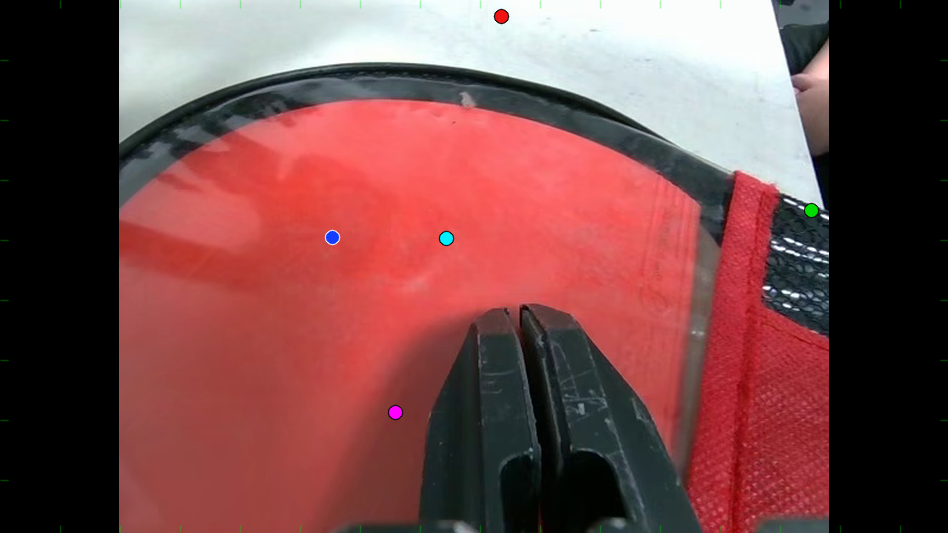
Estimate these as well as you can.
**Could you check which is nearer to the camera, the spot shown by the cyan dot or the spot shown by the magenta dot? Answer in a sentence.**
Of the spot shown by the cyan dot and the spot shown by the magenta dot, the one in front from the camera's view is the spot shown by the magenta dot.

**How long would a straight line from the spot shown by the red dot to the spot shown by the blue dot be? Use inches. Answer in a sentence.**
The spot shown by the red dot and the spot shown by the blue dot sit about 6.3 in from each other.

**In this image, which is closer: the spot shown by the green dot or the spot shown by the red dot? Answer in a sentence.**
When the spot shown by the green dot and the spot shown by the red dot are compared by distance to the camera, the closer is the spot shown by the green dot.

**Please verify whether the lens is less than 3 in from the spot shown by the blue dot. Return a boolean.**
false

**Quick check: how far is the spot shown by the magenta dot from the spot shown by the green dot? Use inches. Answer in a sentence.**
The spot shown by the magenta dot and the spot shown by the green dot sit about 4.9 in from each other.

